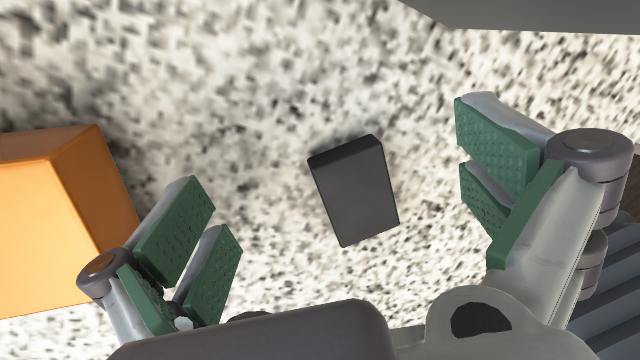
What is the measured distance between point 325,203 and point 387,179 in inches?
1.45

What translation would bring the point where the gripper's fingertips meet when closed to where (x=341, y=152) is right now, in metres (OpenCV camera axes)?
(0.006, -0.018, 0.021)

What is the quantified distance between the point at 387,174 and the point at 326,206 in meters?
0.038

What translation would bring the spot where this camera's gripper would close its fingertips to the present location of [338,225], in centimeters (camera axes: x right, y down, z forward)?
(0.5, 2.3, 3.6)

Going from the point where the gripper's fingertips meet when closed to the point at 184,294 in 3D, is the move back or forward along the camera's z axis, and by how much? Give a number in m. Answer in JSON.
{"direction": "back", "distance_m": 0.019}

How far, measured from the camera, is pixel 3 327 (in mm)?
174

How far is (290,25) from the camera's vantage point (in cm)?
13.4

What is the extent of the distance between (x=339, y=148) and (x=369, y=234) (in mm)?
57

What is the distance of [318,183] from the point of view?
157 mm

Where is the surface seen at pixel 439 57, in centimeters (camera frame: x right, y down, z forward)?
(6.3, -6.4, 15.5)

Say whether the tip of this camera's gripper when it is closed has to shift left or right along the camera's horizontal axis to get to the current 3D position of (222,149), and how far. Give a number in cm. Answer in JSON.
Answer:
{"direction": "left", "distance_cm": 5.6}

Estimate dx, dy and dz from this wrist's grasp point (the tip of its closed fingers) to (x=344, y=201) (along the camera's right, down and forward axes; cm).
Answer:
(0.8, 0.9, 2.9)

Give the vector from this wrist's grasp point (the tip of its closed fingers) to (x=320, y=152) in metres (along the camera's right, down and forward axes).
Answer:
(-0.005, -0.018, 0.030)

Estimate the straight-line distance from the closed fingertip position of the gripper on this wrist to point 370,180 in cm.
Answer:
3.5

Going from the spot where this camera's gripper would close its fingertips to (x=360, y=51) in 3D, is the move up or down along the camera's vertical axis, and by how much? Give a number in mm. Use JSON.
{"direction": "up", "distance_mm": 66}

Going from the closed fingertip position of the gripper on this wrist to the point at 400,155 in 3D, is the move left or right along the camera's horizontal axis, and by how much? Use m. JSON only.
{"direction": "right", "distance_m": 0.043}

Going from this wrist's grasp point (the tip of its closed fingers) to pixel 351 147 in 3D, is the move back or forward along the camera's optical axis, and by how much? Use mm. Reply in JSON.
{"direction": "forward", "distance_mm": 22}

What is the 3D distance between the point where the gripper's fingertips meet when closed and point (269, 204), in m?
0.053

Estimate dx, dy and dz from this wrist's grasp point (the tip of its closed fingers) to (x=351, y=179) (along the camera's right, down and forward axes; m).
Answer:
(0.012, -0.003, 0.024)

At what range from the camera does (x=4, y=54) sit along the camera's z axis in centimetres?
11.7
